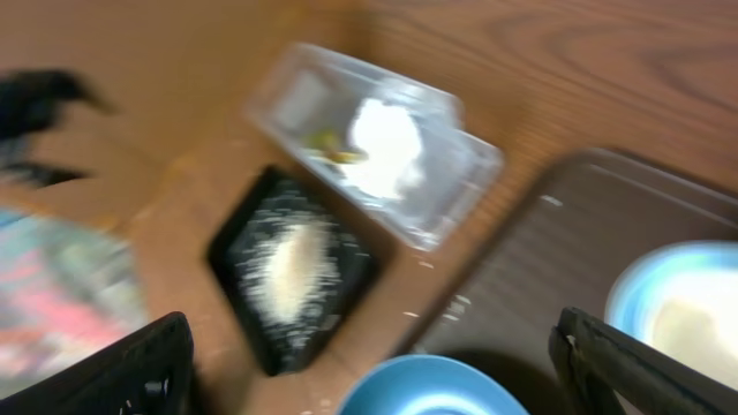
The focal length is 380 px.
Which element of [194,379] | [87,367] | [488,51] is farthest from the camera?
[194,379]

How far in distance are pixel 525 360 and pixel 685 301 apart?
4.86 inches

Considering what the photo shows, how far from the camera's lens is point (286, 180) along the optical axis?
0.594 m

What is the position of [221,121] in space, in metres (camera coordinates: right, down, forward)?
(-0.319, -0.187, 0.829)

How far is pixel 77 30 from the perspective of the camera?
2.129ft

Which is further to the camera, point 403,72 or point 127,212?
point 127,212

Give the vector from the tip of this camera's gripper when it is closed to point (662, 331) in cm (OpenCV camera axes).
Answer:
(21.8, 5.7, 17.6)

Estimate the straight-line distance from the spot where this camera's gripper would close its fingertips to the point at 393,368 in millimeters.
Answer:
258

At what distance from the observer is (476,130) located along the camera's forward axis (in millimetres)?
440

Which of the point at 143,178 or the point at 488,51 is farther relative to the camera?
the point at 143,178

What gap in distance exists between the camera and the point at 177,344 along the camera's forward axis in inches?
3.42

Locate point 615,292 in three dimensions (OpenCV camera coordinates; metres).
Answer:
(0.200, 0.069, 0.297)

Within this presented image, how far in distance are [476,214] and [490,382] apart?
0.173 metres

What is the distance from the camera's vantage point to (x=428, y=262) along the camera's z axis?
1.327 ft

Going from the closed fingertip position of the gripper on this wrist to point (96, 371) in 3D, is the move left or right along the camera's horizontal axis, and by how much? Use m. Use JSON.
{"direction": "left", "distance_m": 0.046}

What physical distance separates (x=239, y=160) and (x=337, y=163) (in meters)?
0.285

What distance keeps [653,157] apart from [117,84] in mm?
852

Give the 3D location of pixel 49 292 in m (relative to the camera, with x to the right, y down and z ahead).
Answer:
(-0.812, 0.222, 0.951)

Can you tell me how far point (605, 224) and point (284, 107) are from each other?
445mm

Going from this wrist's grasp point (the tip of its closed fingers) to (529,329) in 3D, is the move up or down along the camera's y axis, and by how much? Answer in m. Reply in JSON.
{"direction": "down", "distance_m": 0.072}

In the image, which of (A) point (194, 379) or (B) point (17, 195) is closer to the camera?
(A) point (194, 379)

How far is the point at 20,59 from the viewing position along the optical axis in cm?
62.9

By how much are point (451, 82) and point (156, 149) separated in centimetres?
64.9

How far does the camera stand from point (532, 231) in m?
0.355

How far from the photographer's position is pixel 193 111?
0.811 metres

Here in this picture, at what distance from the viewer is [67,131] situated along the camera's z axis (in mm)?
709

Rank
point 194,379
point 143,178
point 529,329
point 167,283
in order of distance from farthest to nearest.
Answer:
1. point 143,178
2. point 167,283
3. point 194,379
4. point 529,329
